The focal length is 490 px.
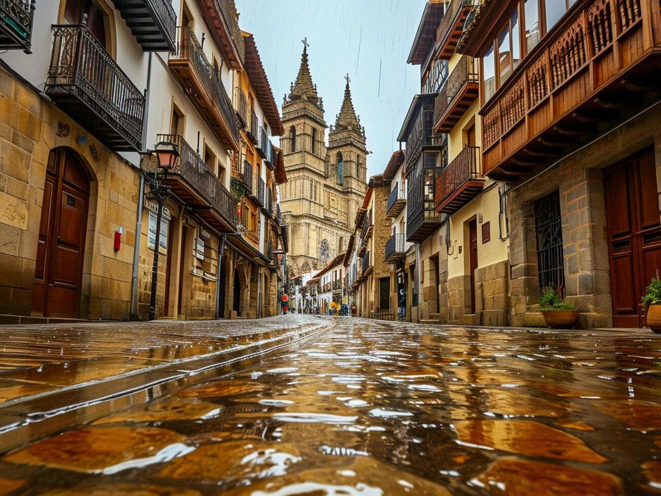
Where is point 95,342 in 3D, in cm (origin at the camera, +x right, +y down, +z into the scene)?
(-134, 54, 275)

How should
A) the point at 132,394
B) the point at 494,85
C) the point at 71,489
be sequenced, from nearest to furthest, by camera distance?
the point at 71,489, the point at 132,394, the point at 494,85

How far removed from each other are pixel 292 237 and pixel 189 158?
60609mm

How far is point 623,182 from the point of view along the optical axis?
7.57 metres

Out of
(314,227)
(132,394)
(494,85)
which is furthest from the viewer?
(314,227)

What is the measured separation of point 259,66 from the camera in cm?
2064

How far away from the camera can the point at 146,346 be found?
2492 millimetres

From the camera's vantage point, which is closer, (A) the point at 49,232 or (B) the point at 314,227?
(A) the point at 49,232

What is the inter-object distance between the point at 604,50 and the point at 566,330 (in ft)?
12.7

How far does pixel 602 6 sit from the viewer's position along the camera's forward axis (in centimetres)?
664

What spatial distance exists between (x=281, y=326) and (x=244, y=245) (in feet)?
40.8

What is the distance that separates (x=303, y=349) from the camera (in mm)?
2592

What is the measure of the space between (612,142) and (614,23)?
65.4 inches

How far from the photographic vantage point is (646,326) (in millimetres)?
6855

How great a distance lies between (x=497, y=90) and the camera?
9.96 metres

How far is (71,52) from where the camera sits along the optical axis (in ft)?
23.4

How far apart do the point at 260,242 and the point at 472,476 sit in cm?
2463

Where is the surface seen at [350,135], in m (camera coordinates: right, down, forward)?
(3.16, -17.98, 79.22)

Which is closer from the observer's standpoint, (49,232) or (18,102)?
(18,102)

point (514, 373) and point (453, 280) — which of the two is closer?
point (514, 373)

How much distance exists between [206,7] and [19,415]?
15.6 m

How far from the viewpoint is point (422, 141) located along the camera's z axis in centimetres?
1731

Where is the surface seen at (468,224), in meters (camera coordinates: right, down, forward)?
(3.79, -0.63, 13.77)
